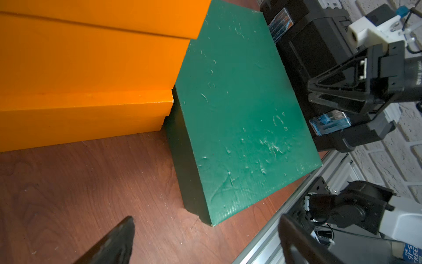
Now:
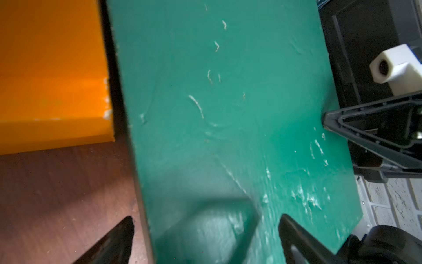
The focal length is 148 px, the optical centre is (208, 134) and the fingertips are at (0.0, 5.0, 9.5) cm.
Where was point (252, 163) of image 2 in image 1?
[235, 124]
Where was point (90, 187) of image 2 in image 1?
[149, 155]
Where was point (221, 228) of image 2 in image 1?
[218, 148]
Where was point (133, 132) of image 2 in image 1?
[181, 107]
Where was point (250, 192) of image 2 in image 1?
[234, 136]
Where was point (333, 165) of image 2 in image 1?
[292, 130]
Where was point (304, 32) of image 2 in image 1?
[265, 55]
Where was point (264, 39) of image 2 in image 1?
[239, 63]
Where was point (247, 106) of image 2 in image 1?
[229, 97]
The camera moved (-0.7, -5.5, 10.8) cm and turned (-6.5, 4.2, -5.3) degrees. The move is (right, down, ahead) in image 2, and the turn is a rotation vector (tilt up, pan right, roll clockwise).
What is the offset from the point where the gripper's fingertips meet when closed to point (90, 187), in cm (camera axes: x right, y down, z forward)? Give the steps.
Match in image 1: (149, 155)
Lens distortion: small
Without the rotation = (149, 155) rotated by (6.5, -4.2, 5.3) degrees = (136, 132)
Disparity in y = 132 − 187 = -55 px
Pixels from centre = 132 − 134 = -2 px
Depth = (focal length × move down − pixels from centre × move ahead) ÷ disparity = (148 × (-5.5) − (-2) × 10.8) ÷ (-55) = (-814 − (-21.6)) ÷ (-55) = -792.4 ÷ (-55) = 14.4 cm
Right of the camera ≈ -11.5 cm
Down from the camera ≈ 4.8 cm
From the fingertips = (right, down, depth) − fingertips = (-11.5, 4.8, 14.4) − (0.0, 5.0, 9.5) = (-11.5, -0.2, 4.9) cm
Would closing now pinch that exact spot? no
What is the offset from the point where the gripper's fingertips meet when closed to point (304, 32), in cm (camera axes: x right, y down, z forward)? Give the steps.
Match in image 1: (265, 55)
Lens distortion: small
Without the rotation = (265, 55) rotated by (6.5, -4.2, 5.3) degrees = (264, 40)
Disparity in x = 264 − 304 = -40 px
Pixels from centre = 264 − 208 = 56 px
Depth = (focal length × move right − pixels from centre × move ahead) ÷ disparity = (148 × (-0.7) − 56 × 10.8) ÷ (-40) = (-103.6 − 604.8) ÷ (-40) = -708.4 ÷ (-40) = 17.7 cm
Right of the camera ≈ 11.5 cm
Down from the camera ≈ -11.5 cm
From the fingertips = (right, down, depth) − fingertips = (11.5, -11.5, 17.7) − (0.0, 5.0, 9.5) = (11.5, -16.5, 8.2) cm
Would closing now pinch that exact spot? no
